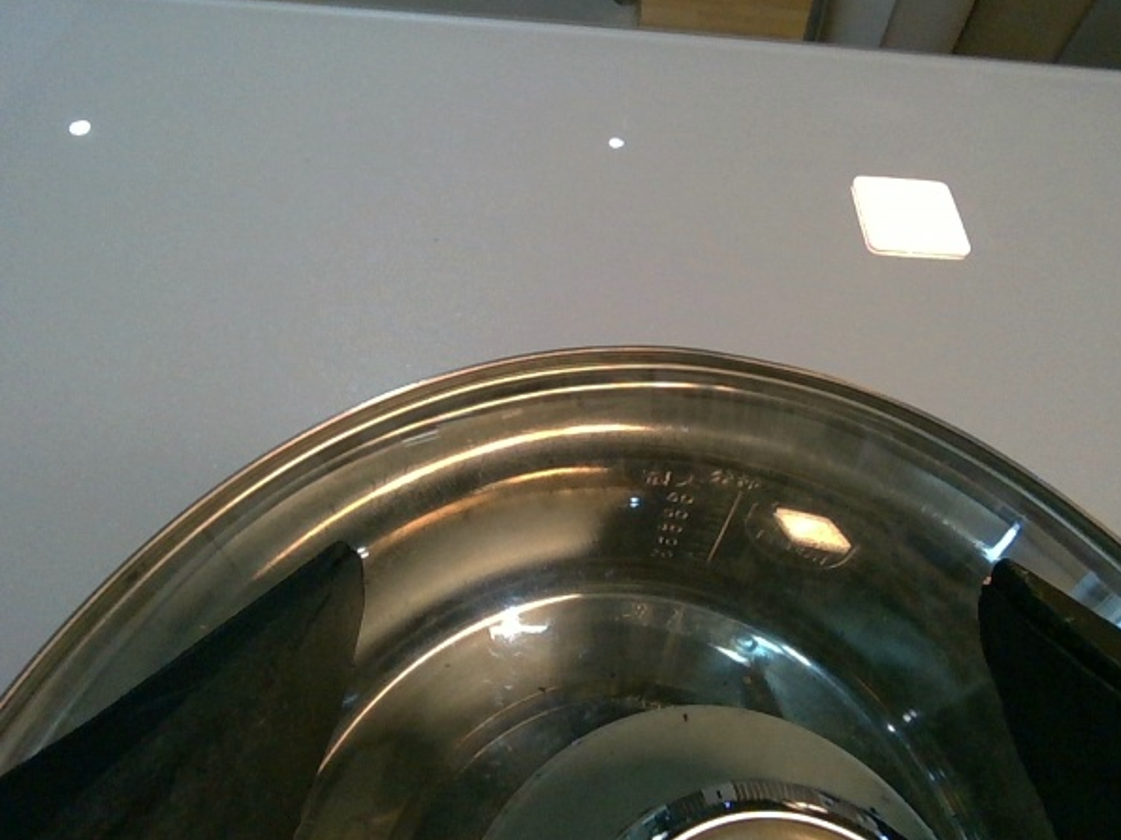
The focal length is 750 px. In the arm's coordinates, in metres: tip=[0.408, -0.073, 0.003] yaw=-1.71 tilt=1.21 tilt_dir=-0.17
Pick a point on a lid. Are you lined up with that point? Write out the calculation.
Lid: at (657, 463)
Going straight down, the gripper lands at: (572, 833)
Gap right in the picture ≈ 0.009 m
Gap up in the picture ≈ 0.057 m
Picture right, in the arm's axes = (cos(yaw), sin(yaw)) = (cos(-1.71), sin(-1.71)) = (-0.139, -0.990)
Picture up, in the arm's axes = (-sin(yaw), cos(yaw)) = (0.990, -0.139)
Move = gap right × picture right + gap up × picture up = 0.009 × (-0.139, -0.990) + 0.057 × (0.990, -0.139) = (0.055, -0.017) m
Goal = tip + move = (0.408, -0.073) + (0.055, -0.017) = (0.463, -0.090) m
Distance to move = √(0.055² + (-0.017)²) = 0.058 m
Lined up (within 0.02 m)? 0.058 ≥ 0.02, so no
